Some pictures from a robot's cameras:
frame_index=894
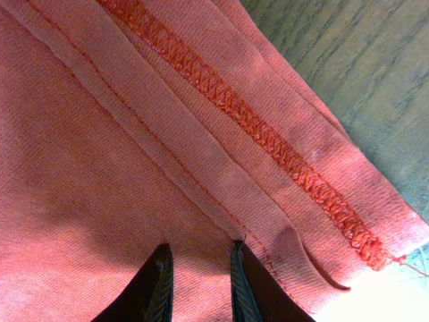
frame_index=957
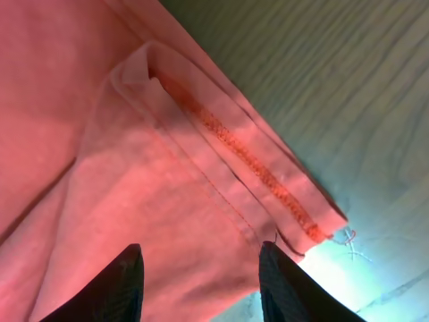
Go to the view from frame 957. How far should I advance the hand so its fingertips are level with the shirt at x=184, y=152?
70 millimeters

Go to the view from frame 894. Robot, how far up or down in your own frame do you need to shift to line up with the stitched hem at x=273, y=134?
up: 42 millimeters

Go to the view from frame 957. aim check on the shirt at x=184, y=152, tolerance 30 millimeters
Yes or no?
yes

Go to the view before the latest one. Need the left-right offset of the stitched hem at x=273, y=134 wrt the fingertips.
right: 23 millimeters

